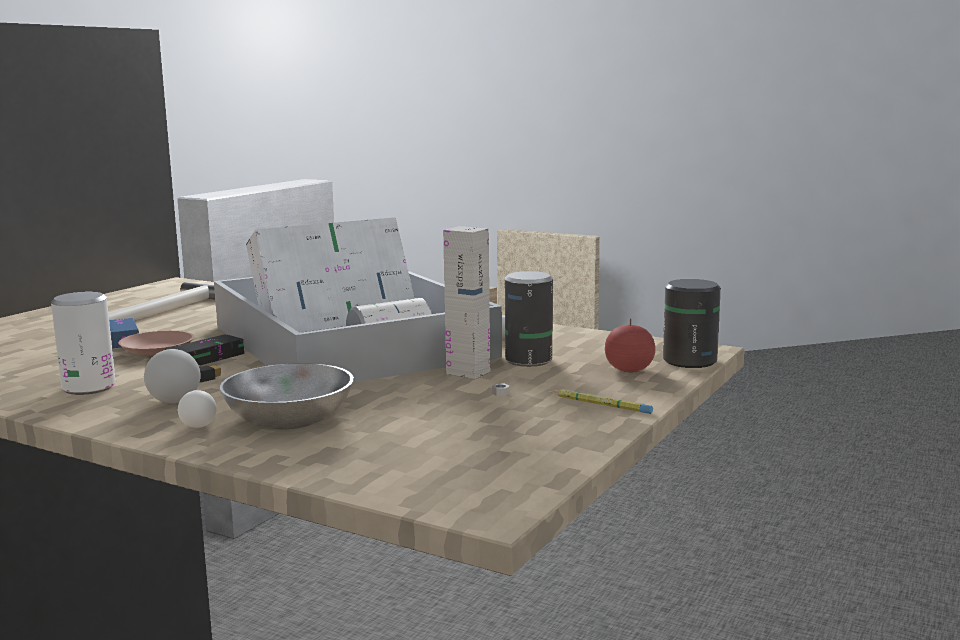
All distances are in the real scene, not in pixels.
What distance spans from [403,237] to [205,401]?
289.6cm

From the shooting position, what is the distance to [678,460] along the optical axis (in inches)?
129.30

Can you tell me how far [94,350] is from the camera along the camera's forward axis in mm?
1240

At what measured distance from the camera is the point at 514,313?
1330 millimetres

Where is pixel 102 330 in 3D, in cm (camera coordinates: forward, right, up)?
(124.6, -48.0, -1.3)

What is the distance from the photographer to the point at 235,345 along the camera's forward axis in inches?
55.56

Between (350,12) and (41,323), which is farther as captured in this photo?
(350,12)

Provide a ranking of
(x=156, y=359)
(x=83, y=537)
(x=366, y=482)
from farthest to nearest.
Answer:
(x=83, y=537)
(x=156, y=359)
(x=366, y=482)

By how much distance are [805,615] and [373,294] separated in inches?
57.71

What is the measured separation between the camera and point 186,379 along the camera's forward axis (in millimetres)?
1185

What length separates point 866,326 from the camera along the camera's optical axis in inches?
186.82

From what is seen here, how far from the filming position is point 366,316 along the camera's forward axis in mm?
1353

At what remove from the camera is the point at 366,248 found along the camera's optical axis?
150.0cm

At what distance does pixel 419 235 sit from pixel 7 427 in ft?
9.440

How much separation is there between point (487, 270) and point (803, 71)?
3.518 meters

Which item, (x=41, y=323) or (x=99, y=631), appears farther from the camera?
(x=99, y=631)

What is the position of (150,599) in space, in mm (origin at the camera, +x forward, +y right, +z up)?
(2031, -682, -579)
